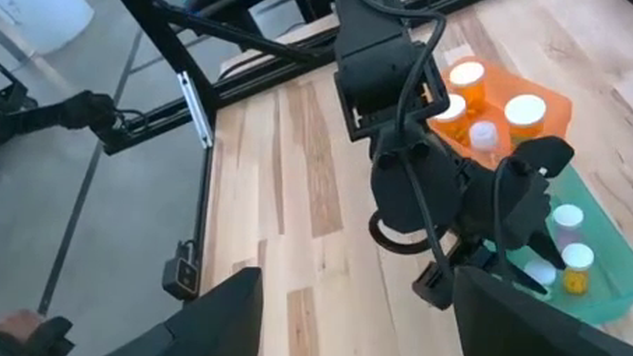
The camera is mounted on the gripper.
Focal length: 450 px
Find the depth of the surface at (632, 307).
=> 428 millimeters
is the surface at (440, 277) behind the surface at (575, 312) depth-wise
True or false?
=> false
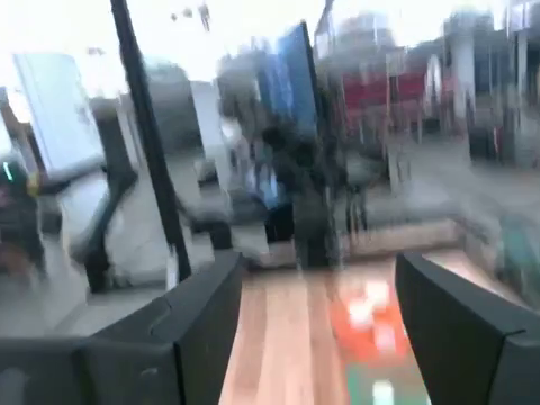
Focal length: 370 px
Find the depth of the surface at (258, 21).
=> 3502 millimeters
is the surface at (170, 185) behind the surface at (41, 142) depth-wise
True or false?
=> false
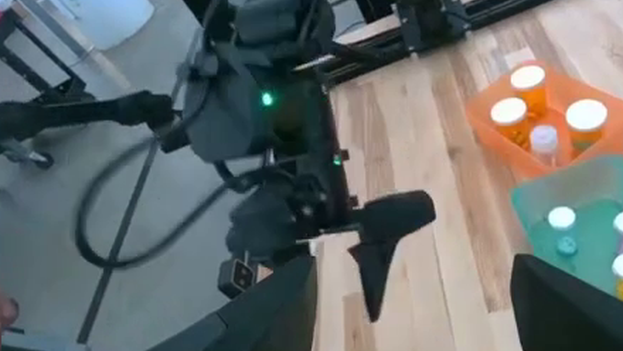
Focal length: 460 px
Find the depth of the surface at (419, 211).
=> 332 millimeters
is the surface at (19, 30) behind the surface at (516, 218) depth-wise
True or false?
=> true
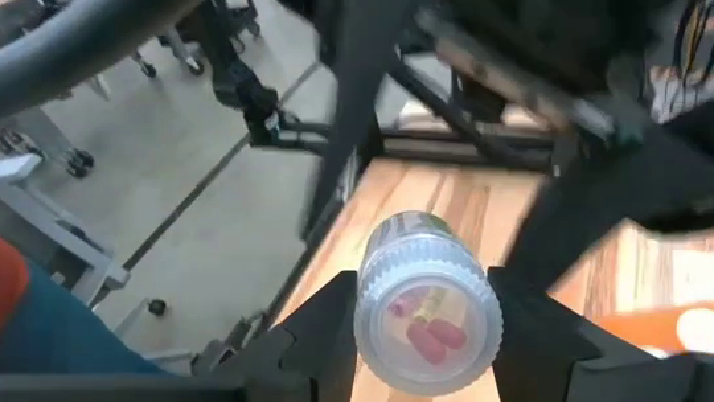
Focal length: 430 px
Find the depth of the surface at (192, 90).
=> 3458 millimeters
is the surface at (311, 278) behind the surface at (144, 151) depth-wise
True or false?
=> false
